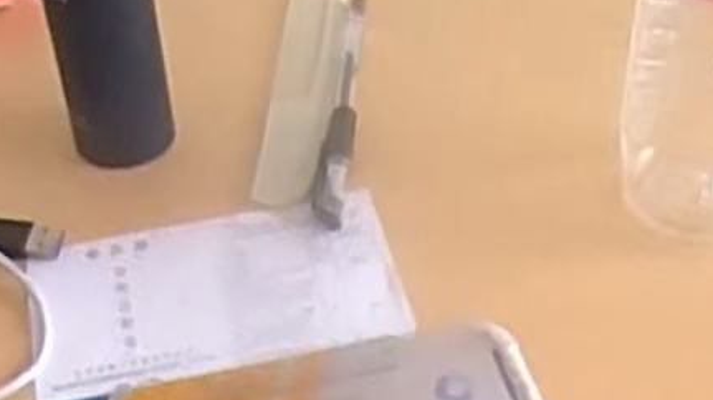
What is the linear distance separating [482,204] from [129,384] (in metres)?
0.15

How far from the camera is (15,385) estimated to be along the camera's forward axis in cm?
44.7

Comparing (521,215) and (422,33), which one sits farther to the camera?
(422,33)

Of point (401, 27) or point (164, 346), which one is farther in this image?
point (401, 27)

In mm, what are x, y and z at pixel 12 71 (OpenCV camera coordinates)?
(-153, -57, 584)

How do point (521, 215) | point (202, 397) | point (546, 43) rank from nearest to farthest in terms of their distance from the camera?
point (202, 397)
point (521, 215)
point (546, 43)

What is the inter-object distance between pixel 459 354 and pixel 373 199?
0.287 ft

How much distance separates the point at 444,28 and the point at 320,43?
0.06 metres

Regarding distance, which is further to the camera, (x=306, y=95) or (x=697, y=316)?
(x=306, y=95)

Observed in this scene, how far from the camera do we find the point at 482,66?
565mm

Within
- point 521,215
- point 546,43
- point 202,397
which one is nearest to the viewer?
point 202,397

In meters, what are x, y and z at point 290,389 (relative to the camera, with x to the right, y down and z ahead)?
(-0.022, 0.063, 0.438)

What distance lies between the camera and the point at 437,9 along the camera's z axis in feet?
1.96

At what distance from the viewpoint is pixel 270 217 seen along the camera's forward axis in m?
0.50

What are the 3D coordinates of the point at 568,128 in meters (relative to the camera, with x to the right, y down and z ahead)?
(0.086, -0.029, 0.537)

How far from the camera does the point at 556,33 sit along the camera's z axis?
1.891ft

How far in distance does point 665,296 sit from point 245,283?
15.4 centimetres

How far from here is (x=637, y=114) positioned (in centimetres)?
49.0

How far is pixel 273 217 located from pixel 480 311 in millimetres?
89

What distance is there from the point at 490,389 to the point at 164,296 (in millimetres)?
126

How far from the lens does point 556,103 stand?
0.55 m

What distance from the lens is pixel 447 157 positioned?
527 mm

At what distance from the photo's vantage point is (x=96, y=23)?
48.7 centimetres
